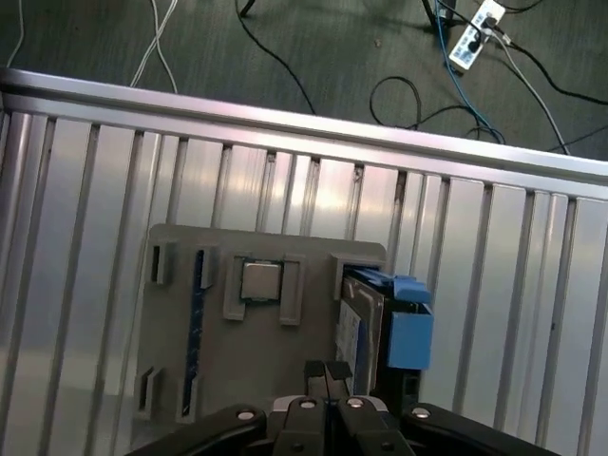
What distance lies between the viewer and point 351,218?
1.127 feet

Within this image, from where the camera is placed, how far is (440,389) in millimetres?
337

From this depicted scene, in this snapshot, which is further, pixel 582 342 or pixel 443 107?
pixel 443 107

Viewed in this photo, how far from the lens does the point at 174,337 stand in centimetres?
32.3

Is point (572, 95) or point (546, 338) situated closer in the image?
point (546, 338)

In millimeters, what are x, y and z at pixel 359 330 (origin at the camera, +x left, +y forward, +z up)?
(-34, 220, -57)

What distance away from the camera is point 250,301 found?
0.318m

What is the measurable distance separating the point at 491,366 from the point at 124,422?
1.087ft

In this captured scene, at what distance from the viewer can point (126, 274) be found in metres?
0.333

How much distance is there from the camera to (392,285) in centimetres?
18.8

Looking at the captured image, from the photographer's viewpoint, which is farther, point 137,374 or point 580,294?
point 580,294

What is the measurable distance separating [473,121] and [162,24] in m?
1.031

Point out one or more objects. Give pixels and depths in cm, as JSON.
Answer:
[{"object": "disk", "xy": [363, 328], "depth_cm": 21.3}, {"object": "square processor chip", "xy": [260, 280], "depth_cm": 31.7}, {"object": "blue memory stick", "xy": [199, 284], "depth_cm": 30.7}]

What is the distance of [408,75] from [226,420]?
49.95 inches

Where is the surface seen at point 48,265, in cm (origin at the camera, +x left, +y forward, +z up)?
(22.5, 33.2, -3.0)

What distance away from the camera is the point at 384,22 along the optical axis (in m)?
1.190

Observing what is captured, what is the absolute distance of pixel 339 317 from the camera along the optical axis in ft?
0.973

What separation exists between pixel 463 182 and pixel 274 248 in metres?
0.181
